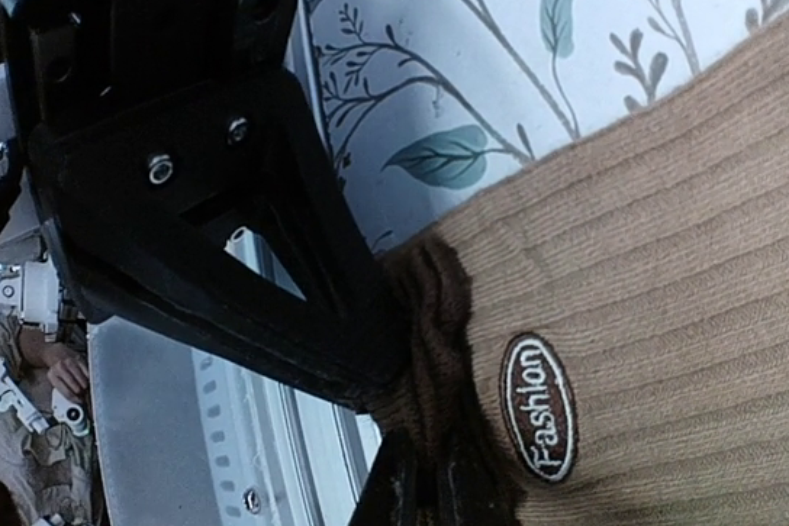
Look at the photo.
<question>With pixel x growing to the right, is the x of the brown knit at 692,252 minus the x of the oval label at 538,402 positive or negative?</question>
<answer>Positive</answer>
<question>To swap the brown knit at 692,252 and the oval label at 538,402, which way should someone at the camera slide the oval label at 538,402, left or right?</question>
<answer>Right</answer>
